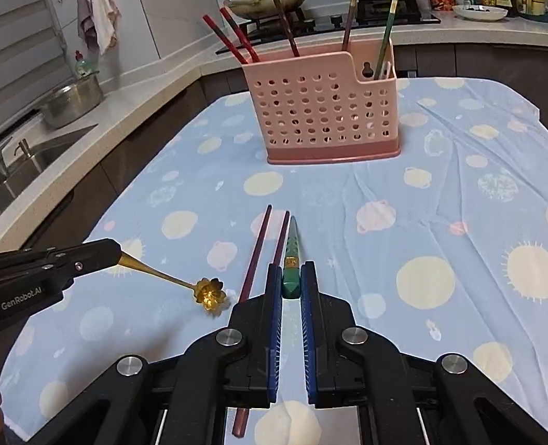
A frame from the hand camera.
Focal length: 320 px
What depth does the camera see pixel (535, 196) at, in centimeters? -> 26.8
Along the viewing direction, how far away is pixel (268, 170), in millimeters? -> 433
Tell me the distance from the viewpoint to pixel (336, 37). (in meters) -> 0.783
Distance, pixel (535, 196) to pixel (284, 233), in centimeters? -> 28.7
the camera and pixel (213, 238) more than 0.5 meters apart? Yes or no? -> No
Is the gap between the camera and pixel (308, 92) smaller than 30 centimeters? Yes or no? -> No
